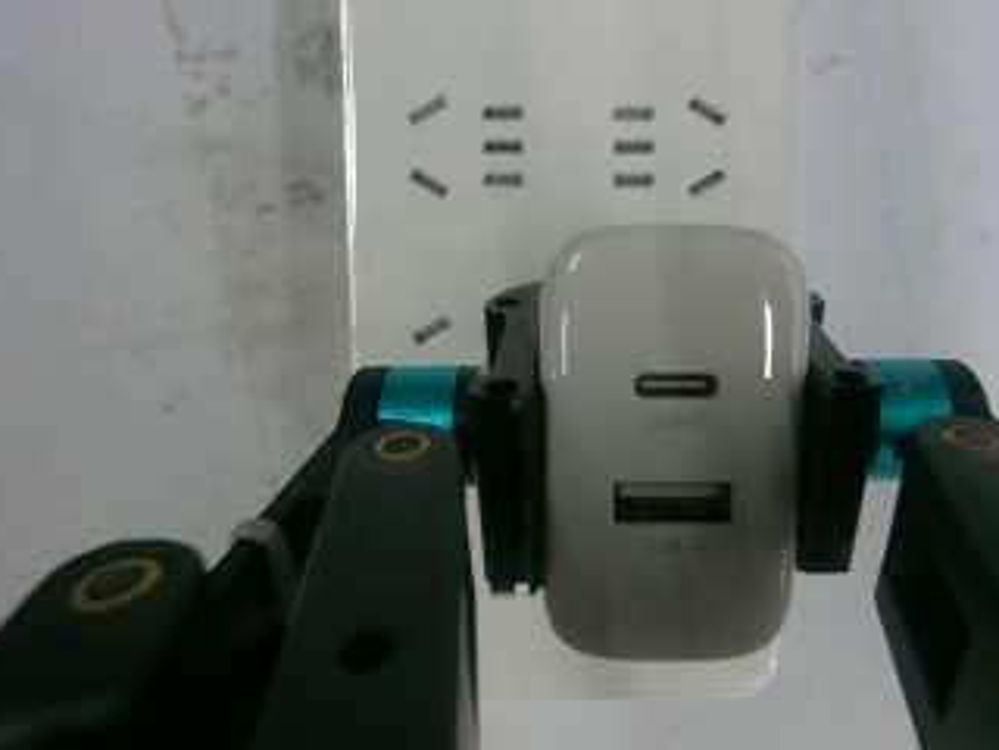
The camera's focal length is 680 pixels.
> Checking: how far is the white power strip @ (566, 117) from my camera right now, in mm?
about 129 millimetres
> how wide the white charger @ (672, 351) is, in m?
about 0.034 metres
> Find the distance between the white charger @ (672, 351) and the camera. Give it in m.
about 0.091 metres
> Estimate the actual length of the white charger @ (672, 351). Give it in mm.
about 61 millimetres
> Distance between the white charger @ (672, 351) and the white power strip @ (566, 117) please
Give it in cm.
about 6.2 centimetres
